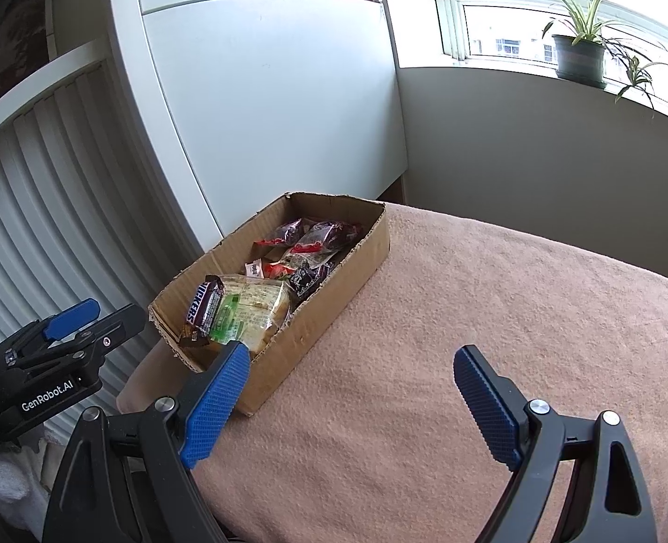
Operator: How far back from the lens is the point at <542, 141>? No need to be exact. Write numbers in words.
Robot: twenty inches
Operator: Find the depth of the point at <462, 171>. No need to be exact. Write numbers in words.
Robot: twenty-eight inches
Operator: distance camera the point at <296, 232>
No need to be exact. Write numbers in words.
Robot: fourteen inches
